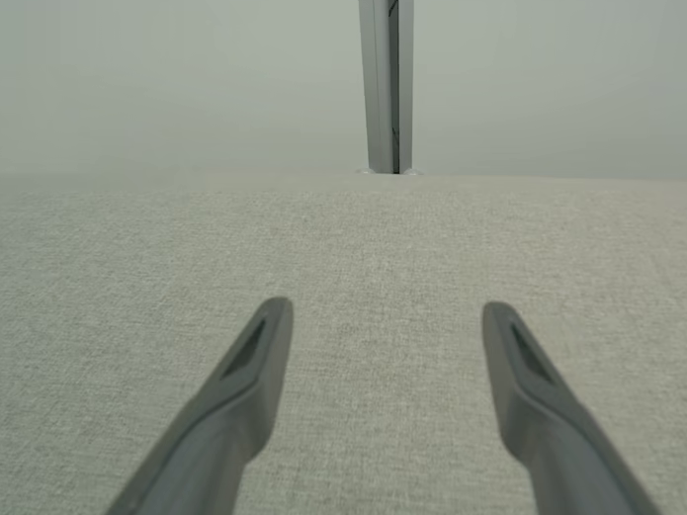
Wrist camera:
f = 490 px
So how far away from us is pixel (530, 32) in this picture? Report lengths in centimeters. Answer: 58.3 centimeters
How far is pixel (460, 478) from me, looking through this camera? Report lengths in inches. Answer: 6.4 inches
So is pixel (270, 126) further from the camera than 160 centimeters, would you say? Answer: nope
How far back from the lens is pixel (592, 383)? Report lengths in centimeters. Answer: 19.1 centimeters
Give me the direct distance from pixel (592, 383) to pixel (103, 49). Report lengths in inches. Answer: 29.8 inches
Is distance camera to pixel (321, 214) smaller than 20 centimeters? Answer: nope
